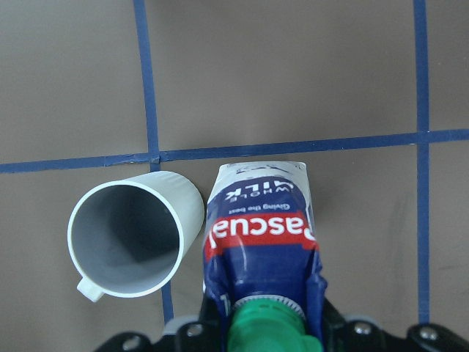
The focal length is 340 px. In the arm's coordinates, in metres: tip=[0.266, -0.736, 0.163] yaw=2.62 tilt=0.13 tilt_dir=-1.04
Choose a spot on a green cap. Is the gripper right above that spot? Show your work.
Green cap: pixel (266, 329)
Spot straight below the gripper: (261, 298)
Offset right in the image ≈ 0.004 m
Offset up in the image ≈ 0.006 m (measured parallel to the ground, though from here the point appears below the landing spot)
Image right, in the arm's axes = (cos(yaw), sin(yaw)) = (cos(2.62), sin(2.62)) = (-0.867, 0.498)
Image up, in the arm's axes = (-sin(yaw), cos(yaw)) = (-0.498, -0.867)
Move = offset right × image right + offset up × image up = 0.004 × (-0.867, 0.498) + 0.006 × (-0.498, -0.867) = (-0.006, -0.003) m
Goal = tip + move = (0.266, -0.736) + (-0.006, -0.003) = (0.260, -0.739) m
Distance to move = √((-0.006)² + (-0.003)²) = 0.007 m
Lined up (within 0.02 m)? 0.007 < 0.02, so yes
